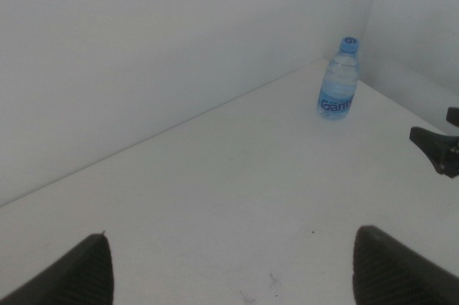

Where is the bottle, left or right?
right

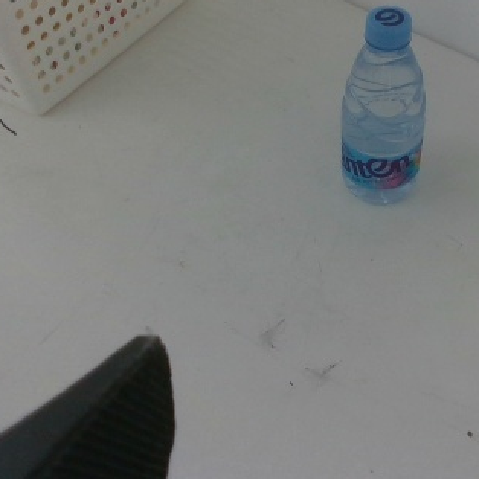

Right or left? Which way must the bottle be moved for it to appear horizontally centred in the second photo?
left

